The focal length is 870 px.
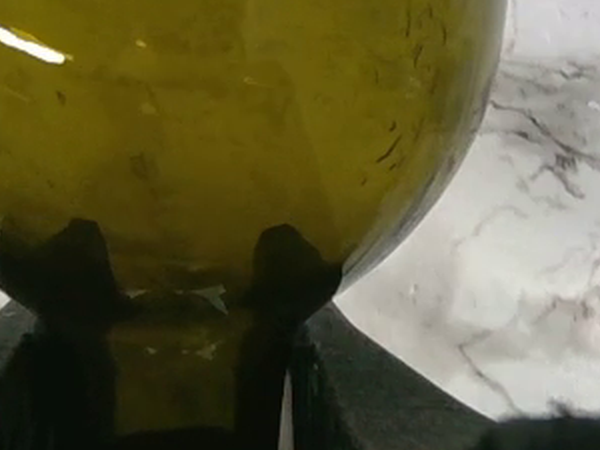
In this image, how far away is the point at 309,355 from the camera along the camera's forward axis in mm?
105

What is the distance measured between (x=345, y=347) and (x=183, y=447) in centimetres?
2.3

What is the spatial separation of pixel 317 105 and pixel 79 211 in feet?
0.088

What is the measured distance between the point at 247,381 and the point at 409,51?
3.9cm

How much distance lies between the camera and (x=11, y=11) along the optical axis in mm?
80

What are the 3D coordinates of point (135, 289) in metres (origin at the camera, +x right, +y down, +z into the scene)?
(-0.018, 0.007, 0.095)

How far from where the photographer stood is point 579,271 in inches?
10.65

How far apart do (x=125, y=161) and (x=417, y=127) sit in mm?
33

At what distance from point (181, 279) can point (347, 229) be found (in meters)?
0.019

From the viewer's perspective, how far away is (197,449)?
0.104m

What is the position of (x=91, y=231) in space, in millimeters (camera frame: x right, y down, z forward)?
(-22, 1, 90)

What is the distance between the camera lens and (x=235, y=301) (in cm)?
9.8

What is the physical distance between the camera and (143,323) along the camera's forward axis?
0.098m

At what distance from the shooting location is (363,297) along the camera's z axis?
0.287 m

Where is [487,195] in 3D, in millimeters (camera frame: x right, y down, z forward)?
(56, -10, 271)

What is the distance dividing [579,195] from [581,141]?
16 millimetres

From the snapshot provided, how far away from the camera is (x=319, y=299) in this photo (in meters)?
0.105

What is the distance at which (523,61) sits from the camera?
0.259 m
